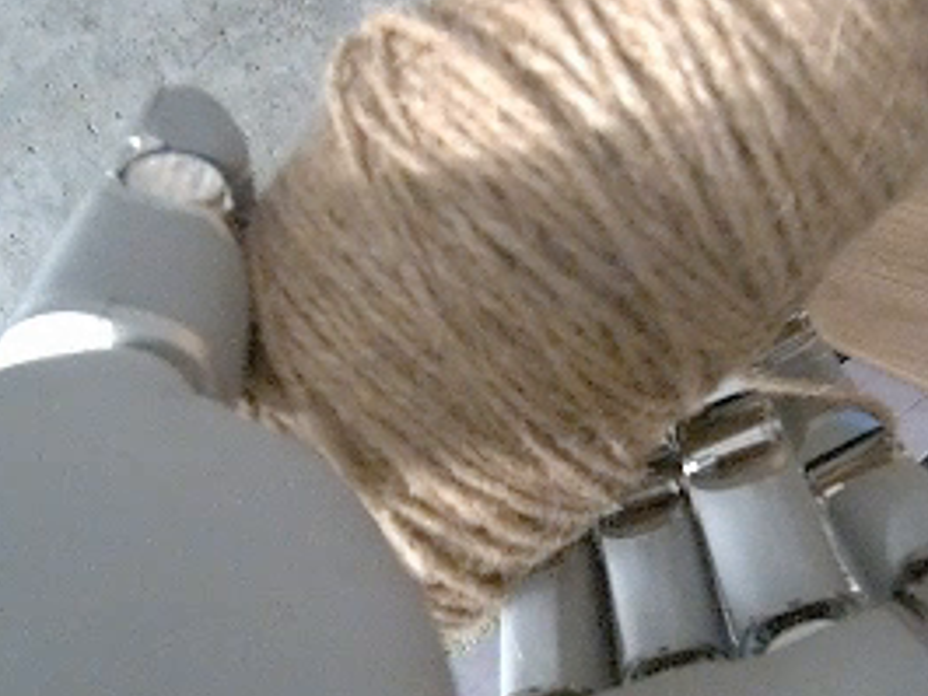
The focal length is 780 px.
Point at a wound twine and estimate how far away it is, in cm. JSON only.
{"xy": [614, 134], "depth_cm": 8.3}
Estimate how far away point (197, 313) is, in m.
0.080
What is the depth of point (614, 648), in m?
0.110
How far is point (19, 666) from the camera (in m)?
0.046
